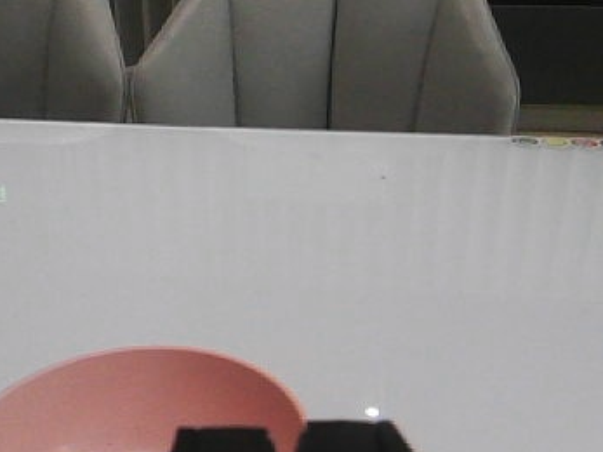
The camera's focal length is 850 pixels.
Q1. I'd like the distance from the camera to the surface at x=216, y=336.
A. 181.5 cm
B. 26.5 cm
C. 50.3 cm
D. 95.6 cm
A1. C

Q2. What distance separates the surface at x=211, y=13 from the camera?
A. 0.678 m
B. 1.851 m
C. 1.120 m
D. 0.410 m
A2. C

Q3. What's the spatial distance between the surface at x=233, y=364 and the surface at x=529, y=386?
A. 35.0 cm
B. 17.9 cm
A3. B

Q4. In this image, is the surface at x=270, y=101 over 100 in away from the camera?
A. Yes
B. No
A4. B

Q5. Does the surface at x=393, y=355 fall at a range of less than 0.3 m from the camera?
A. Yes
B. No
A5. B

